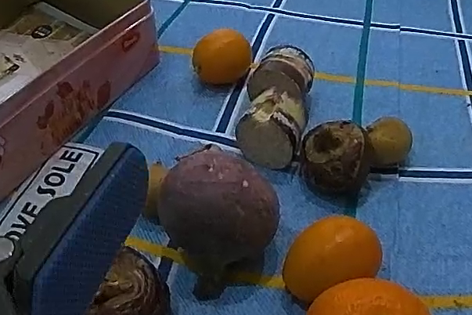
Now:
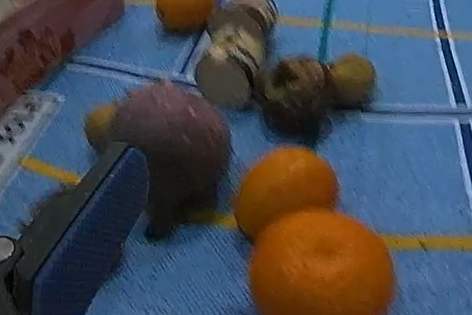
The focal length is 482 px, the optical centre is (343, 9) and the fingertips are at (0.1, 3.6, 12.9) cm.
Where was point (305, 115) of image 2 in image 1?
[347, 181]
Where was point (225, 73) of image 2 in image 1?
[268, 135]
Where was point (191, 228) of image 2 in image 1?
[239, 289]
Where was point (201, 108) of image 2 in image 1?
[252, 177]
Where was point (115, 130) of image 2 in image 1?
[165, 196]
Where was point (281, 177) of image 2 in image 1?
[328, 245]
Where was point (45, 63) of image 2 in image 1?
[82, 114]
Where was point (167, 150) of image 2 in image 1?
[220, 221]
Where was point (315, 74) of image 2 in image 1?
[356, 139]
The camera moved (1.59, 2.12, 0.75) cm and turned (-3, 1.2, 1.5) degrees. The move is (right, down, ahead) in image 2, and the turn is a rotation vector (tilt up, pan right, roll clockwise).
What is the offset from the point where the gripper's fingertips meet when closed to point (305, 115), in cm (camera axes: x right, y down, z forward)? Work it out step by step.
Match in image 1: (347, 181)
Lens distortion: too large to triangulate
Depth by eye ≈ 21.4 cm
Right of the camera = (x − centre x) × depth / focal length = (305 − 343) × 21.4 / 482 = -1.7 cm
Down from the camera = (y − centre y) × depth / focal length = (115 − 9) × 21.4 / 482 = 4.7 cm
From the fingertips = (right, down, depth) − fingertips = (-1.7, 4.7, 21.4) − (0.1, 3.6, 12.9) = (-1.8, 1.1, 8.5) cm
Between the fingers? no
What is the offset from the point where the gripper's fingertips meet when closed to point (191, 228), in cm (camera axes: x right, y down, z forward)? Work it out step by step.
Match in image 1: (239, 289)
Lens distortion: too large to triangulate
Depth by eye ≈ 17.0 cm
Right of the camera ≈ -6.0 cm
Down from the camera ≈ 8.7 cm
From the fingertips = (right, down, depth) − fingertips = (-6.0, 8.7, 17.0) − (0.1, 3.6, 12.9) = (-6.1, 5.1, 4.1) cm
Between the fingers? no
